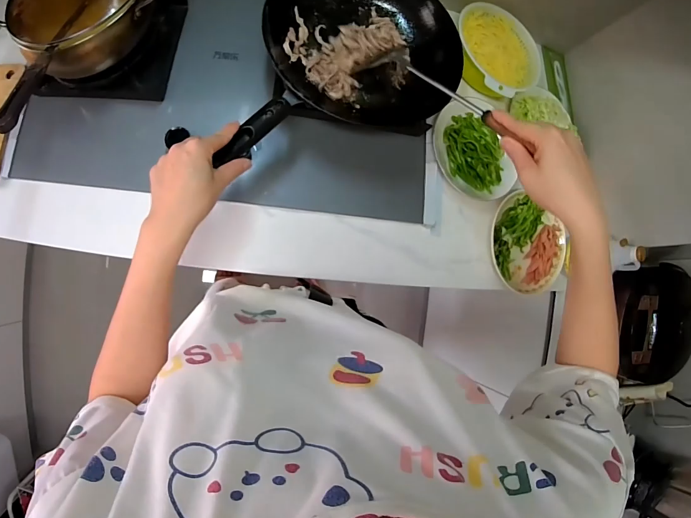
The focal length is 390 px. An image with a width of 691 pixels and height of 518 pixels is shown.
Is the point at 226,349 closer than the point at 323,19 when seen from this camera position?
Yes

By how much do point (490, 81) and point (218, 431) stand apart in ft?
2.292

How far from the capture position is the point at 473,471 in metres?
0.222

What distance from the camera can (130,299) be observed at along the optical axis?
13.61 inches

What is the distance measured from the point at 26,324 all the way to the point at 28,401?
35.1 centimetres

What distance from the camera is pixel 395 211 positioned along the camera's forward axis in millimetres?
658

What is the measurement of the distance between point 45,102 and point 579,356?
0.898 m

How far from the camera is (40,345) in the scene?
1.242m

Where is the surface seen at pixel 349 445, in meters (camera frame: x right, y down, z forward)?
(0.005, 0.125, 0.236)

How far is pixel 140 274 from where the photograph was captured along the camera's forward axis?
13.59 inches

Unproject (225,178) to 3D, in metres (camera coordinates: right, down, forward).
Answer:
(-0.133, -0.089, 0.406)

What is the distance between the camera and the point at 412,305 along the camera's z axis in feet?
5.758

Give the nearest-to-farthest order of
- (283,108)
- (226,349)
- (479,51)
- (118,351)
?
(226,349) < (118,351) < (283,108) < (479,51)

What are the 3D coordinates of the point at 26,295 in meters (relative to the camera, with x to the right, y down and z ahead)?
(-1.276, 0.190, 1.155)

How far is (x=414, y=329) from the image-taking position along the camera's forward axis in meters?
1.559

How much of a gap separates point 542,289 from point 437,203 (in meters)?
0.306

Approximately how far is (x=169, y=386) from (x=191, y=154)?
0.233m

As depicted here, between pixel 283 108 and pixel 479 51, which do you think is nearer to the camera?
pixel 283 108

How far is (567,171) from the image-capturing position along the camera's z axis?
12.34 inches

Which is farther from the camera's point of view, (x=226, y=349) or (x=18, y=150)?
(x=18, y=150)

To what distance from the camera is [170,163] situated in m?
0.365

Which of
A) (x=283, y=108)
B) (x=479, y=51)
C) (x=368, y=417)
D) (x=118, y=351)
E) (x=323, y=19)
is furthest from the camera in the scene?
(x=479, y=51)

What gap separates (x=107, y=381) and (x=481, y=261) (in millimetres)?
643
